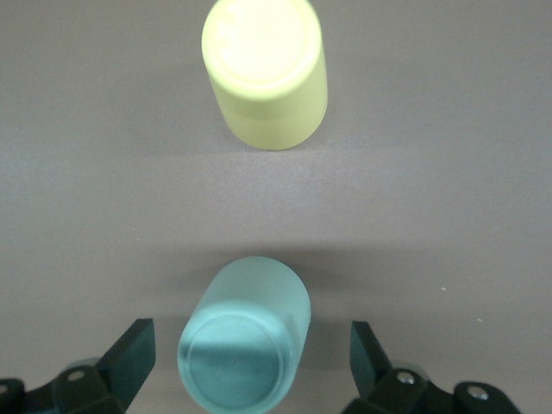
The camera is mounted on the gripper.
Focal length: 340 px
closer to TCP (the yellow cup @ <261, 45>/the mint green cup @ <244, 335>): The mint green cup
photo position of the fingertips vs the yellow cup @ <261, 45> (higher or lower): Lower
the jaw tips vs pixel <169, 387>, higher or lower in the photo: Higher
